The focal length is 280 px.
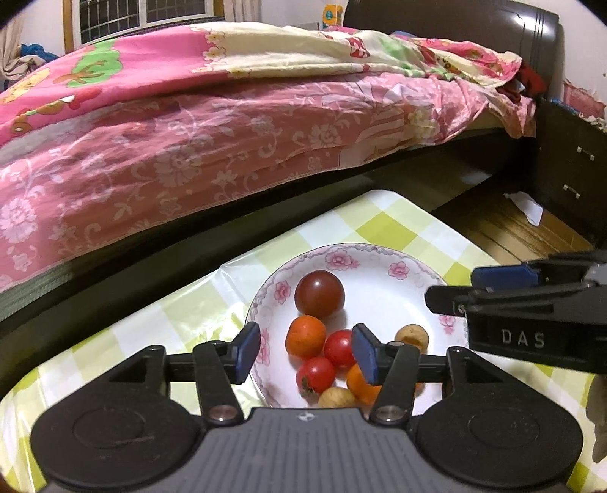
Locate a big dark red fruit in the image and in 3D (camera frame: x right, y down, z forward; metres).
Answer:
[320, 293], at (0.012, 0.024, 0.221)

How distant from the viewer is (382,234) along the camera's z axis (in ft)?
1.053

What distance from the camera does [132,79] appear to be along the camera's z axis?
190 mm

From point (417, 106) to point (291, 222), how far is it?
0.265 m

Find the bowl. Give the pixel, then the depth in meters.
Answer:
(379, 255), 0.262 meters

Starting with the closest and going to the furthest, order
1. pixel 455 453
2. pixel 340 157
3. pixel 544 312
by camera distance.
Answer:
1. pixel 455 453
2. pixel 544 312
3. pixel 340 157

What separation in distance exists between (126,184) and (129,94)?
8.7 centimetres

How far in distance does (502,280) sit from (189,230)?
26.7 cm

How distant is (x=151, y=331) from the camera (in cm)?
22.7

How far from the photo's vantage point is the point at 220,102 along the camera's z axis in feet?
0.743

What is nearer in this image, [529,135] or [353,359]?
[353,359]

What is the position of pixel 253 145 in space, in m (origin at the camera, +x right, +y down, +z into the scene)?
(-0.050, -0.113, 0.253)

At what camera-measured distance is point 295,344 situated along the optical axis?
19.9cm

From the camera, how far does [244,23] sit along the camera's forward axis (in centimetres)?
28.0

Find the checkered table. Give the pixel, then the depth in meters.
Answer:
[383, 228], 0.328 meters

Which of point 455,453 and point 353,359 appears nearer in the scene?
point 455,453

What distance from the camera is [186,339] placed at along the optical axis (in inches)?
8.93

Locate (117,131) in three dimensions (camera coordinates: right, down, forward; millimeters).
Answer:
(-163, -114, 185)

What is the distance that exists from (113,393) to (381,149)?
1.263 ft

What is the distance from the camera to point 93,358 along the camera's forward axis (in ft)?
0.653
